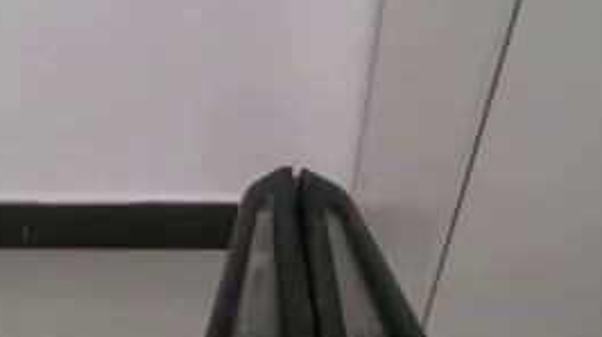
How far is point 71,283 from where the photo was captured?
849 mm

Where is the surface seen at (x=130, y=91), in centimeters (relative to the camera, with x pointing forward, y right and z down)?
(78.8, -18.7, -8.3)

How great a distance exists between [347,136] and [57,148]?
33.0 centimetres

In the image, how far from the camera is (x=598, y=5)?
0.479 meters

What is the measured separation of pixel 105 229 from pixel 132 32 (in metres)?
0.253

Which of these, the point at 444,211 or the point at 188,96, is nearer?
the point at 444,211

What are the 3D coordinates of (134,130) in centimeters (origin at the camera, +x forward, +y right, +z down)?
(81.6, -18.9, -4.3)

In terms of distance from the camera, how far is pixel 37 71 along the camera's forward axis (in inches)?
29.94

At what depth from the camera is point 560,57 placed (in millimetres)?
499

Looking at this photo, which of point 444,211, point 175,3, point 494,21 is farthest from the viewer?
point 175,3

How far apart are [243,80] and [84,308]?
0.320 m

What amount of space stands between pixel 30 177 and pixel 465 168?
52.0 cm

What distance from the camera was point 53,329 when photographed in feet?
2.636

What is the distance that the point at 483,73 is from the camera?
1.629 feet

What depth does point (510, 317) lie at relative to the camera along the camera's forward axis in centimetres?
65.7

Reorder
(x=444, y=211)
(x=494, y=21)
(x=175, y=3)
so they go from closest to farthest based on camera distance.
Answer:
1. (x=494, y=21)
2. (x=444, y=211)
3. (x=175, y=3)

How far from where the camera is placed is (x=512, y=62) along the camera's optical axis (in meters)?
0.494

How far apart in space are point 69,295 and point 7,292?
0.237 feet

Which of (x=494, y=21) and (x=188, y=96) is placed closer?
(x=494, y=21)

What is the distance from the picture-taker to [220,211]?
0.875 meters

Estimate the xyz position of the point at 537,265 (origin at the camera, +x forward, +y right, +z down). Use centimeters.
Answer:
(61.9, 19.2, 8.1)

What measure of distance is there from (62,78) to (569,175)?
50.7 centimetres
